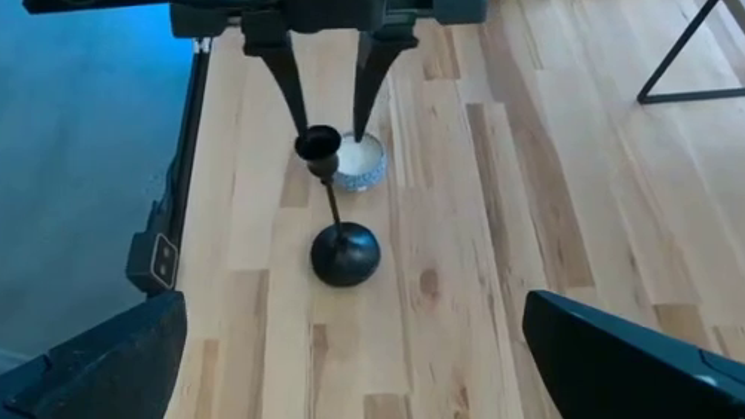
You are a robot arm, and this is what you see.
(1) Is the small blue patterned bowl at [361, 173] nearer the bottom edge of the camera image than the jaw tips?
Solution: No.
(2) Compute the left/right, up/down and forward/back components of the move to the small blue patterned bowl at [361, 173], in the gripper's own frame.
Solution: 3.1cm right; 6.7cm down; 39.3cm forward.
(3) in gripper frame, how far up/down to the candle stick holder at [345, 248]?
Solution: 12.6cm down.
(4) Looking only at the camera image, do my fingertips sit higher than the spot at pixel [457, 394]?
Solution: Yes.
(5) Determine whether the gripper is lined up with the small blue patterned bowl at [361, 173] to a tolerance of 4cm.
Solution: No.
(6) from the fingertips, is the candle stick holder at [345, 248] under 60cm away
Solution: Yes.
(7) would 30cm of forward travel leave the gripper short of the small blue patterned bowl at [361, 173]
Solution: Yes.
